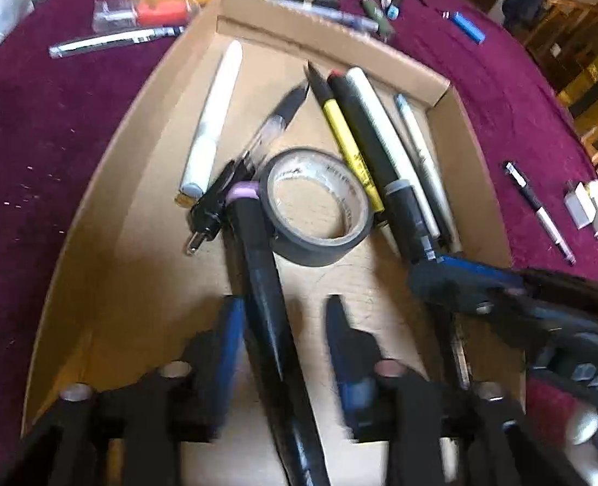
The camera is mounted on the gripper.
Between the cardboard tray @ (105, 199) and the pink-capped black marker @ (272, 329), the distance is 3.2 in.
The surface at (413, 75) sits 9.3 in from the camera.
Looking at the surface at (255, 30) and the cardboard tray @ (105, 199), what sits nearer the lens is the cardboard tray @ (105, 199).
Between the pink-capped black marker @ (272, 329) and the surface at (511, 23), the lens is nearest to the pink-capped black marker @ (272, 329).
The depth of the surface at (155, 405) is 2.6 in.
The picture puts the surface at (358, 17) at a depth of 11.5 in.
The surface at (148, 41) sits 7.5 in from the camera.
